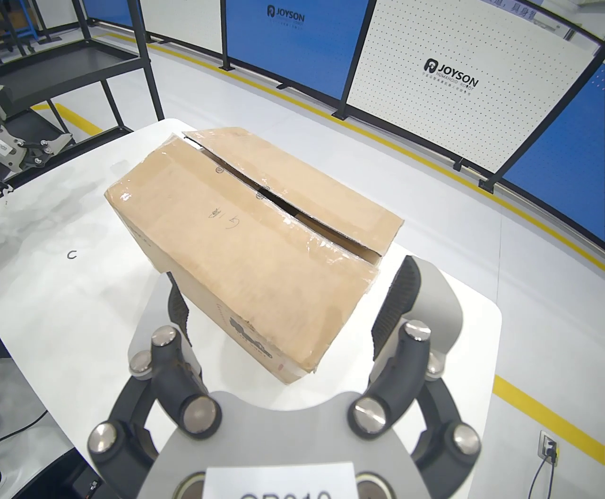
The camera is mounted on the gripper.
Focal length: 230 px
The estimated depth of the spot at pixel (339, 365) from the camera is 0.350 metres.
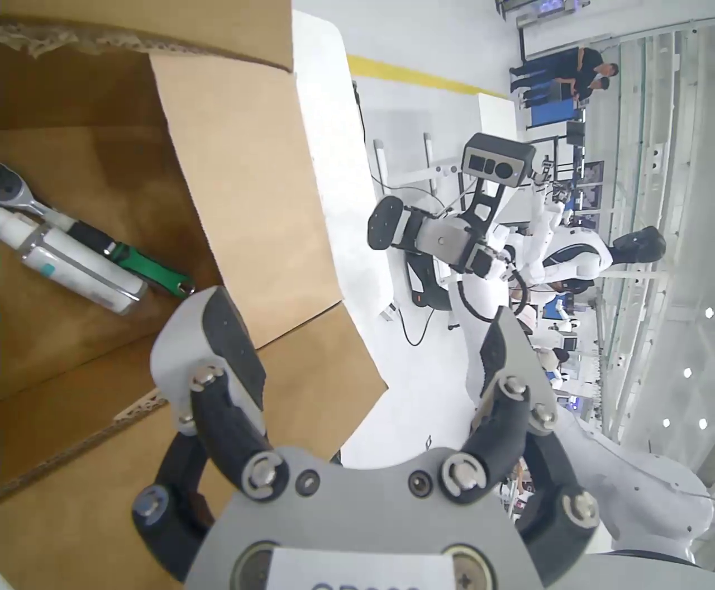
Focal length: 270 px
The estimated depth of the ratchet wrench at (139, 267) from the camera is 0.262 metres.
